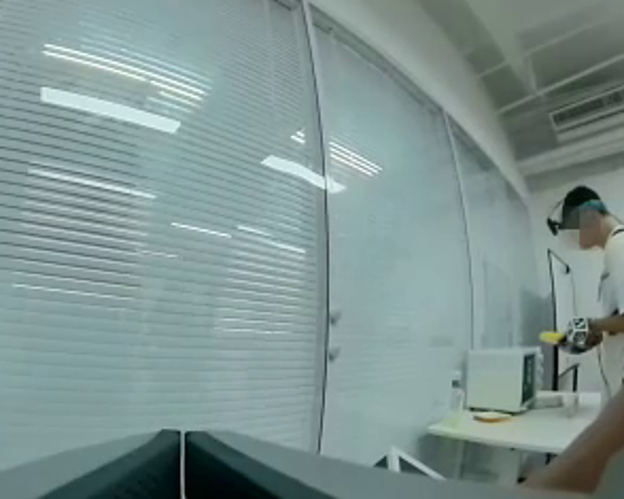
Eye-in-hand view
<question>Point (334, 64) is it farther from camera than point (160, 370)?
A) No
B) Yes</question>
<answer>B</answer>
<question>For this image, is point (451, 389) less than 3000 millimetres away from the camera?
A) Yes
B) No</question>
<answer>A</answer>
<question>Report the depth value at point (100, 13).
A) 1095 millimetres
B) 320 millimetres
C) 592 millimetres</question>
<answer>C</answer>
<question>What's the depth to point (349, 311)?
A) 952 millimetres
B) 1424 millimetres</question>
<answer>A</answer>
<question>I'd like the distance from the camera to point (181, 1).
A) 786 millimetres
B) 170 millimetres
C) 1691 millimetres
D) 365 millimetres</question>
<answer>A</answer>
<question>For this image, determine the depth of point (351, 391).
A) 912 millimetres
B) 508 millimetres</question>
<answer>A</answer>
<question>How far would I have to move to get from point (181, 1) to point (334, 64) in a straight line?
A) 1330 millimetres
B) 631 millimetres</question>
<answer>B</answer>
